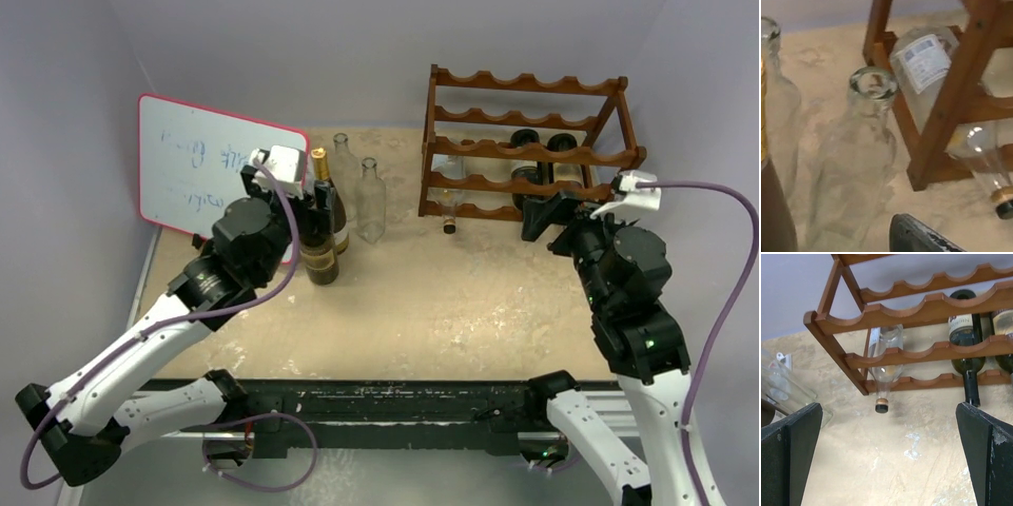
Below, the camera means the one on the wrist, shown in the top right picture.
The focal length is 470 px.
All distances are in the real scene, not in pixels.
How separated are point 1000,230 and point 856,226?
0.700 feet

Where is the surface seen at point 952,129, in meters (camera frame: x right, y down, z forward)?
(0.060, 0.004, 0.482)

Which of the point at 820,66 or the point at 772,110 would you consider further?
the point at 820,66

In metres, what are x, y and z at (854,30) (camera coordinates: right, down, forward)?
(-0.052, -0.144, 0.722)

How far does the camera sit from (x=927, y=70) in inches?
22.77

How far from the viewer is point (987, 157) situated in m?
0.542

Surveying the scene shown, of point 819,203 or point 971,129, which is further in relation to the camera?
point 971,129

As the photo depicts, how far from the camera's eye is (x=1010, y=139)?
638 millimetres

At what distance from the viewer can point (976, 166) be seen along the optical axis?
545 millimetres

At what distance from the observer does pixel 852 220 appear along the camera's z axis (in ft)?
1.281

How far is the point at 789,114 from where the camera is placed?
14.80 inches

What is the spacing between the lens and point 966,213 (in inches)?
21.95

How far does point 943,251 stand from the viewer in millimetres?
110

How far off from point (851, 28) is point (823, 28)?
4.4 centimetres

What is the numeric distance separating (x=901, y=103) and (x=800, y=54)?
0.176 meters

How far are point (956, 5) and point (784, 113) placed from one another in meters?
0.488

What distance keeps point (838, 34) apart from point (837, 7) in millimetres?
40

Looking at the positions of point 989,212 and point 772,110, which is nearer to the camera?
point 772,110

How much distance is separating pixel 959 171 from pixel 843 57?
0.237m

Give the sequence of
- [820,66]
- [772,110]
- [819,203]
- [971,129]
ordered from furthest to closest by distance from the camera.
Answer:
[820,66] > [971,129] > [819,203] > [772,110]

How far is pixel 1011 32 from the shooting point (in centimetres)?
39.6

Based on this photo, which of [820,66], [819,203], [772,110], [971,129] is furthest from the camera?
[820,66]

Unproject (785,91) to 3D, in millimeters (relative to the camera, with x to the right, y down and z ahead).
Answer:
(-80, -27, 364)
